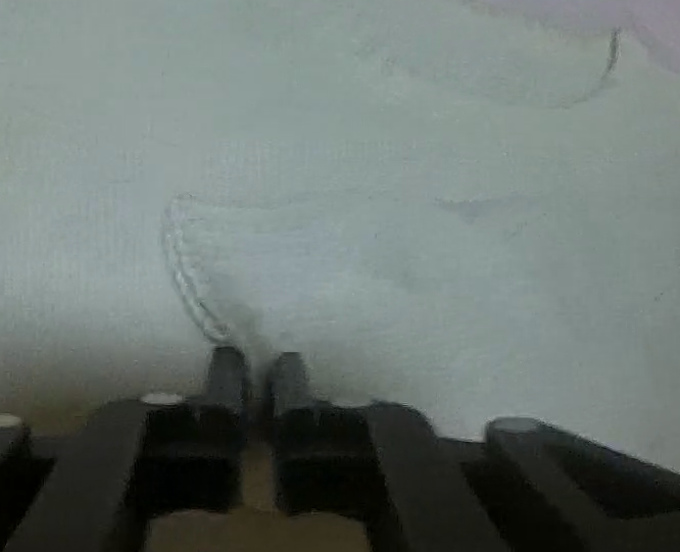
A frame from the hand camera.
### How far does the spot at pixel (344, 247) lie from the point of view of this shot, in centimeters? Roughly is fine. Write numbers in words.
Nineteen centimetres.

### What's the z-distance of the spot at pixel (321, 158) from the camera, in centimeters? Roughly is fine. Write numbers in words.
Twenty-one centimetres.

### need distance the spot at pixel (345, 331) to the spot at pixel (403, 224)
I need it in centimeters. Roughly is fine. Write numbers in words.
Four centimetres.

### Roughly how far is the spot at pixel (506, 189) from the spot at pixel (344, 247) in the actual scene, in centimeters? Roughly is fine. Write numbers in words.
Seven centimetres.

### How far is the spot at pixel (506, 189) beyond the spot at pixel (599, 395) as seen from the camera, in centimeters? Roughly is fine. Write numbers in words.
Three centimetres.

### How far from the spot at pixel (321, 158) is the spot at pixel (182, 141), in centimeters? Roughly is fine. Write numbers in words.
Four centimetres.

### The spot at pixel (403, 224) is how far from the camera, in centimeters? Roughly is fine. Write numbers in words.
Twenty centimetres.

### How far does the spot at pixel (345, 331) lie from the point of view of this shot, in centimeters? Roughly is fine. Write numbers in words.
Eighteen centimetres.

